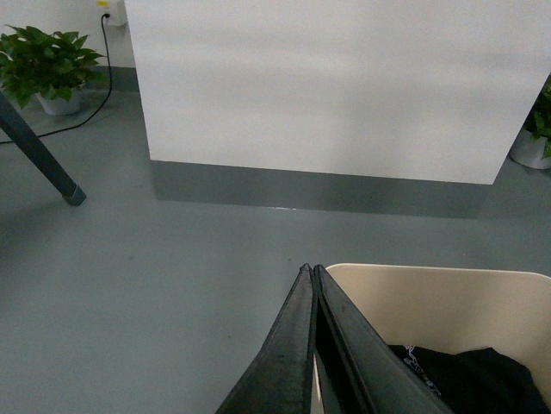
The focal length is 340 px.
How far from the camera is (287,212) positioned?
954mm

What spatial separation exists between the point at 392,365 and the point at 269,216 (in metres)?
0.88

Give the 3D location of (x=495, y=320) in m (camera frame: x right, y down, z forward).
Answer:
(0.333, 0.163, 0.514)

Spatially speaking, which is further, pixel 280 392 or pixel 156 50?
pixel 156 50

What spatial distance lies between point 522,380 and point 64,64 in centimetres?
160.9

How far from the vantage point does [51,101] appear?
1.33 meters

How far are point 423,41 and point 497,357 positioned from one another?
1.961ft

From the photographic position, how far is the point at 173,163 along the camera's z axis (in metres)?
0.90

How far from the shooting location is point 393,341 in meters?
0.56

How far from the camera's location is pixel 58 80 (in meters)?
1.30

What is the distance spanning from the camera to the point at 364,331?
72 mm

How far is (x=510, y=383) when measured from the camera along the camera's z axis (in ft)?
1.64

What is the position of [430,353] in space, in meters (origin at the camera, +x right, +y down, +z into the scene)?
(0.246, 0.223, 0.541)

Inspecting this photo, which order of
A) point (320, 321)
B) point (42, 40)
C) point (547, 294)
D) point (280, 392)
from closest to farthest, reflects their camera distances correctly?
1. point (280, 392)
2. point (320, 321)
3. point (547, 294)
4. point (42, 40)

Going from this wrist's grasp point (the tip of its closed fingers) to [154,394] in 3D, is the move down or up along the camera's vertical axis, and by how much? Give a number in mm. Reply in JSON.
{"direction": "down", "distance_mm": 273}

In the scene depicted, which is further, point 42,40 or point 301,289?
point 42,40

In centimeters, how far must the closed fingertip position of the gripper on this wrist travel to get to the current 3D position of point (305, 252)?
72.9

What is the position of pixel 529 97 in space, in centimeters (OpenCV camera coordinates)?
(56.4, -25.5, 75.6)

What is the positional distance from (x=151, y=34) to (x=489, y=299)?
782 mm

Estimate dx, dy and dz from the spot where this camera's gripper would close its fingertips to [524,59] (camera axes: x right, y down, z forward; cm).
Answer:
(50.9, -33.6, 60.7)

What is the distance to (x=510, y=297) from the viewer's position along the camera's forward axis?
0.48 metres

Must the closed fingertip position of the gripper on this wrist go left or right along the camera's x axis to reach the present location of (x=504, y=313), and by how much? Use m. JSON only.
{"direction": "right", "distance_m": 0.328}

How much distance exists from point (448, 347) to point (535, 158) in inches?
39.91

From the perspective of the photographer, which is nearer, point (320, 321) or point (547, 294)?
point (320, 321)

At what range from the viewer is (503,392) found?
1.610ft

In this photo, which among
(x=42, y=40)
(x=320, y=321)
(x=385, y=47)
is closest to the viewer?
(x=320, y=321)

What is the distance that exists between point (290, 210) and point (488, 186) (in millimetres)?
534
